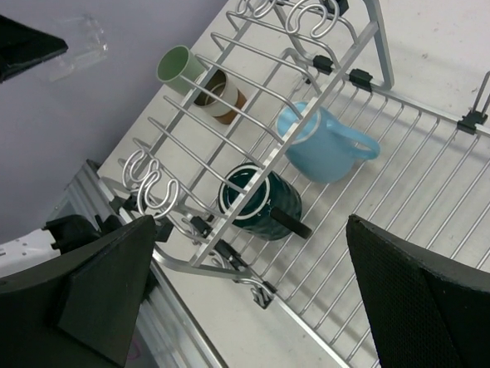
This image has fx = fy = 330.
Would a gripper starting at the left edge of the image have less or more risk of hitting the light-blue mug than one at the right edge?
=> less
If the camera were level and pointing due south, would the light-blue mug be toward the west or east?
=> west
